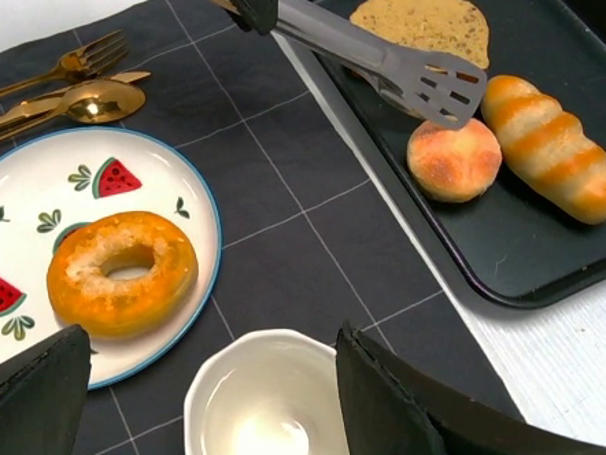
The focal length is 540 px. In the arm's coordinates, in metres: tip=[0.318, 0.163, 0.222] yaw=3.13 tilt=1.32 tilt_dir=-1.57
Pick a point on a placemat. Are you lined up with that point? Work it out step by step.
Placemat: pixel (303, 203)
Spot straight below the gripper: (235, 424)
Error right in the picture ≈ 0.047 m
Error up in the picture ≈ 0.171 m
Picture right, in the arm's axes = (cos(yaw), sin(yaw)) = (cos(3.13), sin(3.13)) = (-1.000, 0.012)
Picture up, in the arm's axes = (-sin(yaw), cos(yaw)) = (-0.012, -1.000)
Move = error right × picture right + error up × picture up = 0.047 × (-1.000, 0.012) + 0.171 × (-0.012, -1.000) = (-0.049, -0.170) m
New position = tip + move = (0.318, 0.163) + (-0.049, -0.170) = (0.269, -0.007) m
Distance to move = √((-0.049)² + (-0.170)²) = 0.177 m
Lined up (within 0.02 m)? 0.177 ≥ 0.02, so no
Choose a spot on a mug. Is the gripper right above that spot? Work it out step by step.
Mug: pixel (269, 443)
Spot straight below the gripper: (235, 424)
Error right in the picture ≈ 0.018 m
Error up in the picture ≈ -0.001 m
Picture right, in the arm's axes = (cos(yaw), sin(yaw)) = (cos(3.13), sin(3.13)) = (-1.000, 0.012)
Picture up, in the arm's axes = (-sin(yaw), cos(yaw)) = (-0.012, -1.000)
Move = error right × picture right + error up × picture up = 0.018 × (-1.000, 0.012) + (-0.001) × (-0.012, -1.000) = (-0.018, 0.001) m
New position = tip + move = (0.318, 0.163) + (-0.018, 0.001) = (0.300, 0.164) m
Distance to move = √((-0.018)² + 0.001²) = 0.018 m
Lined up (within 0.02 m)? 0.018 < 0.02, so yes
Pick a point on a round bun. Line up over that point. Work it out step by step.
Round bun: pixel (454, 162)
Spot straight below the gripper: (235, 424)
Error right in the picture ≈ 0.148 m
Error up in the picture ≈ 0.179 m
Picture right, in the arm's axes = (cos(yaw), sin(yaw)) = (cos(3.13), sin(3.13)) = (-1.000, 0.012)
Picture up, in the arm's axes = (-sin(yaw), cos(yaw)) = (-0.012, -1.000)
Move = error right × picture right + error up × picture up = 0.148 × (-1.000, 0.012) + 0.179 × (-0.012, -1.000) = (-0.150, -0.177) m
New position = tip + move = (0.318, 0.163) + (-0.150, -0.177) = (0.168, -0.014) m
Distance to move = √((-0.150)² + (-0.177)²) = 0.232 m
Lined up before the move (within 0.02 m)? 0.232 ≥ 0.02, so no
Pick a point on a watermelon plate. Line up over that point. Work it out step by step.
Watermelon plate: pixel (2, 237)
Spot straight below the gripper: (235, 424)
Error right in the picture ≈ -0.177 m
Error up in the picture ≈ 0.147 m
Picture right, in the arm's axes = (cos(yaw), sin(yaw)) = (cos(3.13), sin(3.13)) = (-1.000, 0.012)
Picture up, in the arm's axes = (-sin(yaw), cos(yaw)) = (-0.012, -1.000)
Move = error right × picture right + error up × picture up = -0.177 × (-1.000, 0.012) + 0.147 × (-0.012, -1.000) = (0.175, -0.149) m
New position = tip + move = (0.318, 0.163) + (0.175, -0.149) = (0.493, 0.014) m
Distance to move = √(0.175² + (-0.149)²) = 0.230 m
Lined up before the move (within 0.02 m)? 0.230 ≥ 0.02, so no
